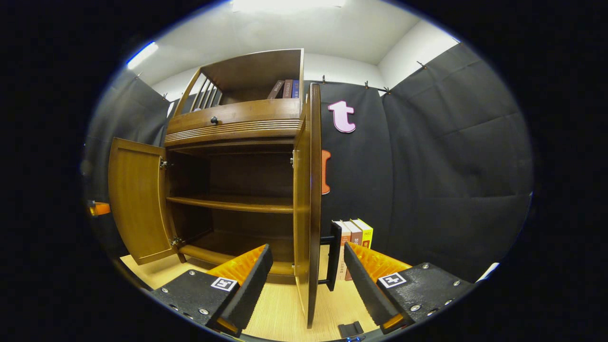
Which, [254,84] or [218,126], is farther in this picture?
[254,84]

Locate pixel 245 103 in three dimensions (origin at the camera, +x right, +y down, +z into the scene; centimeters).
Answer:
(-21.4, -29.0, 46.0)

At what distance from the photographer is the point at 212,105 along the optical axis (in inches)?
32.84

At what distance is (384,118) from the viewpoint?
1.068 metres

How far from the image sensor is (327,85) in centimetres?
113.4

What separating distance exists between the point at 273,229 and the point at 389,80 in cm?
262.1

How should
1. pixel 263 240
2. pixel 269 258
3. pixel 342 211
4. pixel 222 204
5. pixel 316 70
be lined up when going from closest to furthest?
pixel 269 258 < pixel 222 204 < pixel 263 240 < pixel 342 211 < pixel 316 70

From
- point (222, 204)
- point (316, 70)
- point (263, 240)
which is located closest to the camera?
point (222, 204)

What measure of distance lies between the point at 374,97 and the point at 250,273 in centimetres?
151.5

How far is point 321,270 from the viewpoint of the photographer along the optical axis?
0.577 meters

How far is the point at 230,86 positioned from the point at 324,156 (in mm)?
941

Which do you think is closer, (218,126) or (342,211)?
(218,126)

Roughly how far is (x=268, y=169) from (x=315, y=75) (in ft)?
4.416

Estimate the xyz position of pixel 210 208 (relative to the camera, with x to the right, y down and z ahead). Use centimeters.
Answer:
(-61.8, 25.2, 83.6)

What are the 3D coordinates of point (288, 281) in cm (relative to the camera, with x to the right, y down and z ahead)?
(-6.5, 46.3, 44.4)

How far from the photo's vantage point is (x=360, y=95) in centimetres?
111.9

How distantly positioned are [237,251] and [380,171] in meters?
1.051

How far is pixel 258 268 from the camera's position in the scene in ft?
0.323

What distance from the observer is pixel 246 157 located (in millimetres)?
872

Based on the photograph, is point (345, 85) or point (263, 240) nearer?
point (263, 240)

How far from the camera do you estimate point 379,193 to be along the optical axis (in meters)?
0.978

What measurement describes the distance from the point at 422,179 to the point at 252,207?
0.957 meters

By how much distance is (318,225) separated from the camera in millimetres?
146
